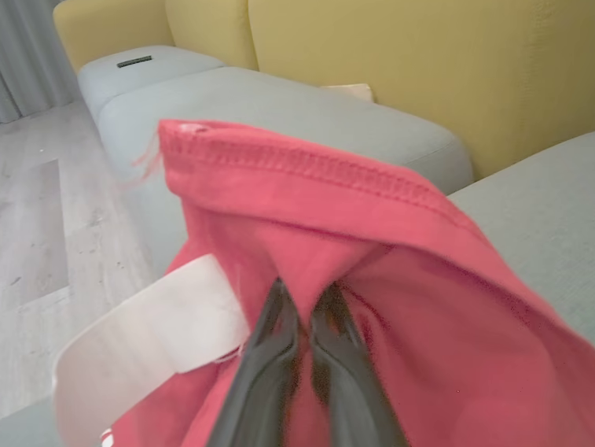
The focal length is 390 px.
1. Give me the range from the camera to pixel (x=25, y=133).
The camera sees pixel (x=25, y=133) at a depth of 2.57 m.
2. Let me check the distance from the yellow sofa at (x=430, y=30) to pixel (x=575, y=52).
The 3D distance between the yellow sofa at (x=430, y=30) and pixel (x=575, y=52) comes to 0.26 m.
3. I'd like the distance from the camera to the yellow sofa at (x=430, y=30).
Measured from the camera, the yellow sofa at (x=430, y=30) is 0.77 m away.
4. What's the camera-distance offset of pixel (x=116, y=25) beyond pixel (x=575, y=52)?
The offset in depth of pixel (x=116, y=25) relative to pixel (x=575, y=52) is 1.72 m.
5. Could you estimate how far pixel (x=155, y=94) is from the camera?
Pixel (x=155, y=94) has a depth from the camera of 1.19 m.
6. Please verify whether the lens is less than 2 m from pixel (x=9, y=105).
No
